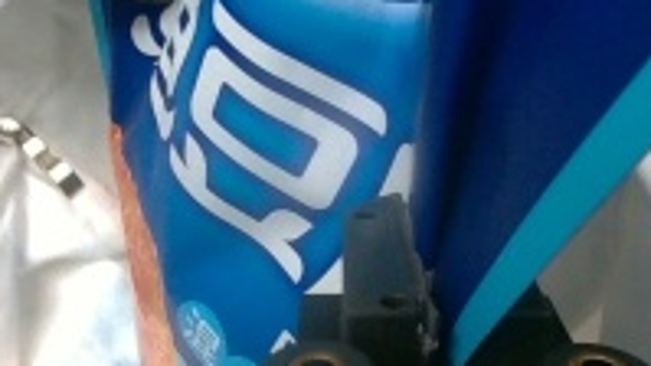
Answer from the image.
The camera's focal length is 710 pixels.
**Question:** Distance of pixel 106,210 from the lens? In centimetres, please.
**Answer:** Around 28.3 centimetres.

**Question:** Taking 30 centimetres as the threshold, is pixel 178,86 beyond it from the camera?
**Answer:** no

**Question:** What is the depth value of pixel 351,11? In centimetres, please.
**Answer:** Its depth is about 12.0 centimetres.

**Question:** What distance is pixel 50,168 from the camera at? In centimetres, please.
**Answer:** The depth is 27.8 centimetres.

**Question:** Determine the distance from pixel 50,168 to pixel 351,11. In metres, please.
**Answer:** Somewhere around 0.194 metres.

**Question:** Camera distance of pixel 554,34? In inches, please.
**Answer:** Somewhere near 2.5 inches.

